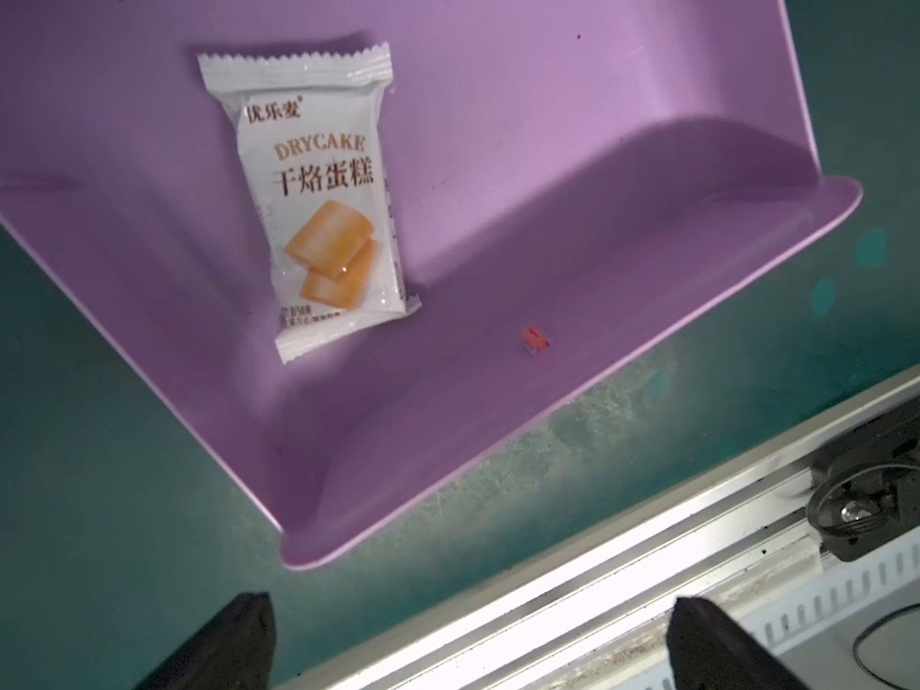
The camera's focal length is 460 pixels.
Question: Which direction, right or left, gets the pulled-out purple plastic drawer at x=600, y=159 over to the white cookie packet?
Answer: left

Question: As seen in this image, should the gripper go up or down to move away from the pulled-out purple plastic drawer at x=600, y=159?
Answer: down

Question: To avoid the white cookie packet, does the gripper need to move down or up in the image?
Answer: down

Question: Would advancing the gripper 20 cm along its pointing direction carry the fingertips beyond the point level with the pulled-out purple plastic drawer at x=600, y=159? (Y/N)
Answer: Y

